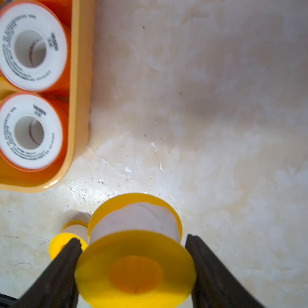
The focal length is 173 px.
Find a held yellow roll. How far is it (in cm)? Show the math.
Position in the image: (135, 275)
Opposite edges: (85, 250), (186, 250)
Size in pixels = 186 − 85 = 101 px
Physical size ≈ 4.6 cm
Distance from the camera = focal length × physical size ÷ size in pixels = 173 × 4.6 ÷ 101 = 7.9 cm
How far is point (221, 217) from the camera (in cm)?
21.0
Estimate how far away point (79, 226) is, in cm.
22.9
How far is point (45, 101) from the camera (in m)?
0.17
